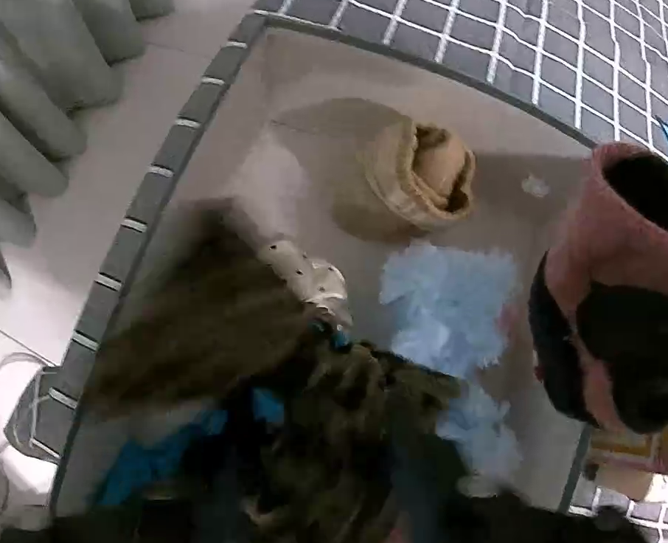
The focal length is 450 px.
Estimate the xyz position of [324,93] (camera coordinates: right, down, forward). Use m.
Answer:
(-0.005, -0.101, 0.243)

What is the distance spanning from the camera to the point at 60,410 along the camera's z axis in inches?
9.01

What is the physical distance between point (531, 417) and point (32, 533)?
0.715 feet

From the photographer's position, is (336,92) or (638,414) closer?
(638,414)

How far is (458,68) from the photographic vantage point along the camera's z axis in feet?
1.035

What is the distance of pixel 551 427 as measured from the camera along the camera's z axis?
0.618ft

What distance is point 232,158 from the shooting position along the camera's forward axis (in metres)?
0.238

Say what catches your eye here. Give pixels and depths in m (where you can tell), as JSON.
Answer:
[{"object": "beige rolled sock", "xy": [416, 178], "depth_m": 0.215}, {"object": "blue cloth", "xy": [131, 466], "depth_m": 0.192}, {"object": "white storage box", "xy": [213, 169], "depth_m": 0.209}, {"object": "blurred leopard-print cloth", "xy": [221, 330]}]

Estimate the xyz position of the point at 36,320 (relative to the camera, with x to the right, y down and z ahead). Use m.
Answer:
(-0.585, 0.092, 0.751)

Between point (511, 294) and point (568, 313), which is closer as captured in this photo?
point (568, 313)

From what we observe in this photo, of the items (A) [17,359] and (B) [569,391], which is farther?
(A) [17,359]

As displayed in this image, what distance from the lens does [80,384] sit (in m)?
0.233

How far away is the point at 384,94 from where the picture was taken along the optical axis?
0.228m

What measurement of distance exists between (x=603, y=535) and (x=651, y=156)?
0.271ft

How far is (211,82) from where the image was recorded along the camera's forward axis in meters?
0.291

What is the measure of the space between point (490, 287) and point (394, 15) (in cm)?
24.4

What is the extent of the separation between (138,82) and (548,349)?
40.14 inches

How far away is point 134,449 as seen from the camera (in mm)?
202
